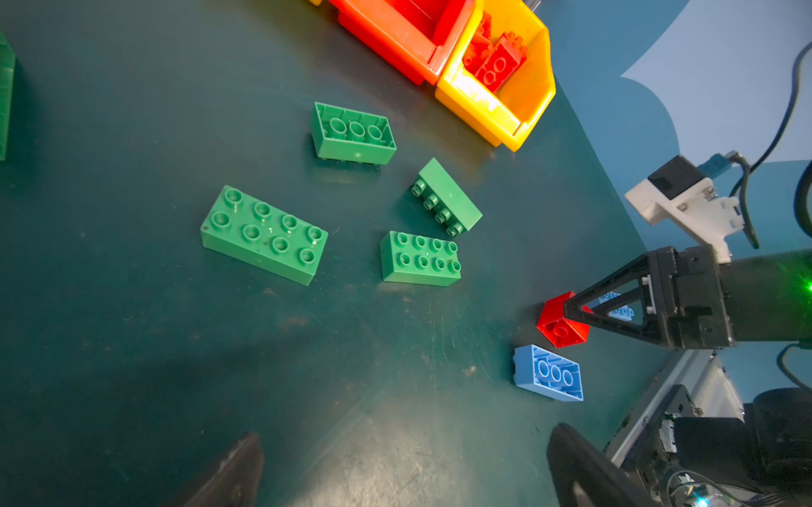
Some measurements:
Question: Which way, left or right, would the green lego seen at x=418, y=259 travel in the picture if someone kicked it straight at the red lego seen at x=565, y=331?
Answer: right

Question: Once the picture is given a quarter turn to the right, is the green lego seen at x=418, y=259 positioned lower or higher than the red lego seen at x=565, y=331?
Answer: higher

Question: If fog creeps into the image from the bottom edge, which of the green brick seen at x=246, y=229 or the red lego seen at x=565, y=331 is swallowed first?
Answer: the red lego

